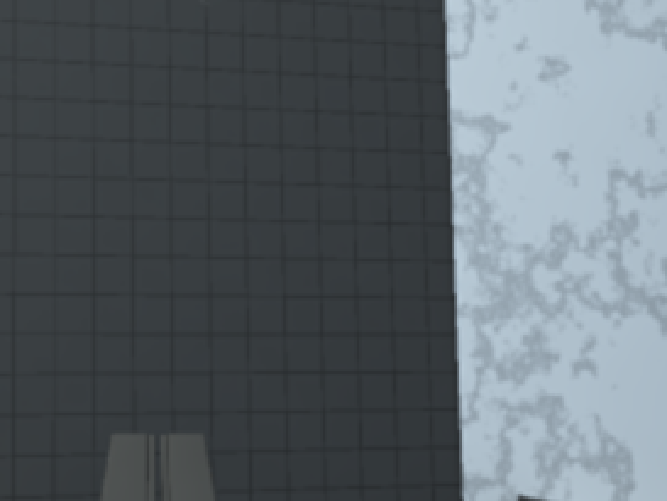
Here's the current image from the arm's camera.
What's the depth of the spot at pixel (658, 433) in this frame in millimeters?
340
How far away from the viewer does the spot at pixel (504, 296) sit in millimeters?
327
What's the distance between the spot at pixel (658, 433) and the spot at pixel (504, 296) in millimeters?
72
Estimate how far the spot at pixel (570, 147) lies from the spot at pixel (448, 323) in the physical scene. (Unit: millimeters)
77
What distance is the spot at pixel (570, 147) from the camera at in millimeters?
344
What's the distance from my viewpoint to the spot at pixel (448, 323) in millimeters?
318
